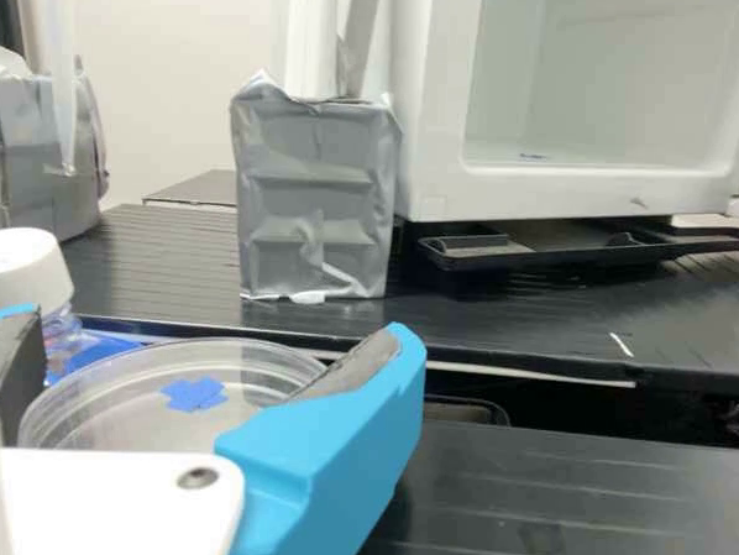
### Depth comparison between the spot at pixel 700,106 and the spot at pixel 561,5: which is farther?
The spot at pixel 561,5 is deeper.

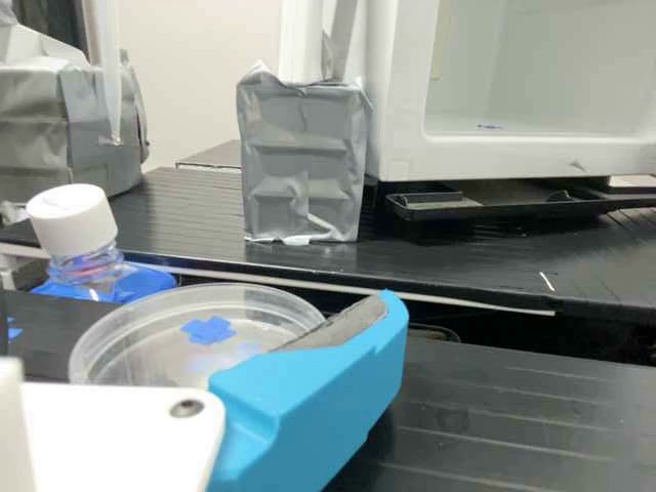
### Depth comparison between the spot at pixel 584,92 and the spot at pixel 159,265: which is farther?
The spot at pixel 584,92 is deeper.

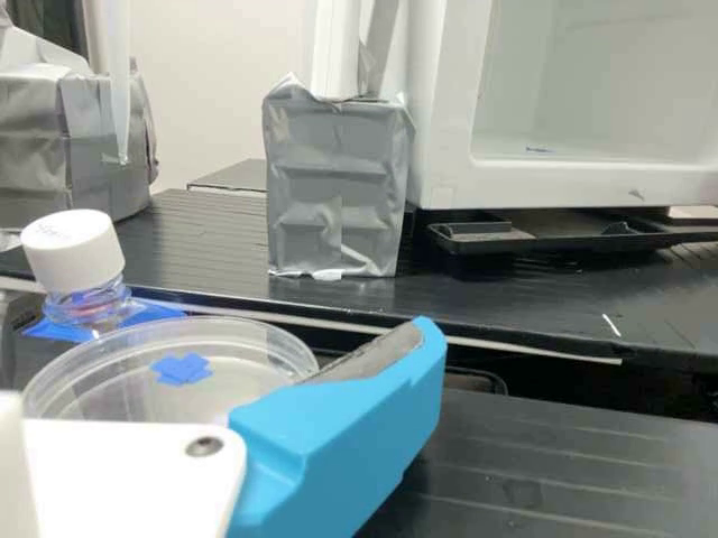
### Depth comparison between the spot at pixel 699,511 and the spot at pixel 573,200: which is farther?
The spot at pixel 573,200 is deeper.

